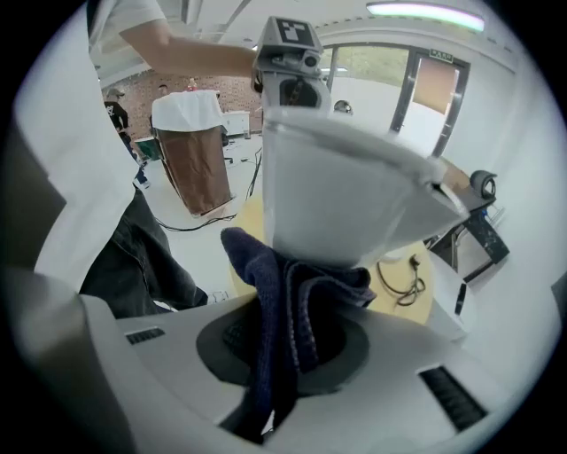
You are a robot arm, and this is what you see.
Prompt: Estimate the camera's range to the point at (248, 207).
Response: Somewhere near 36.6 centimeters.

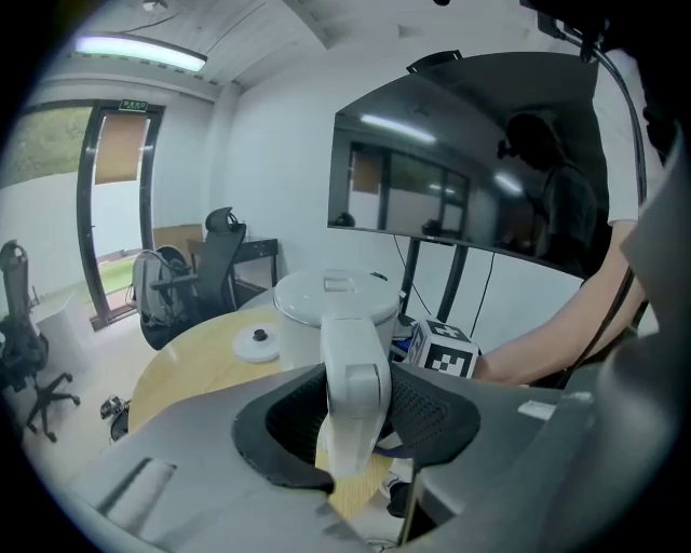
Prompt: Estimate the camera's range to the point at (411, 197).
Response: Somewhere near 53.1 centimeters.

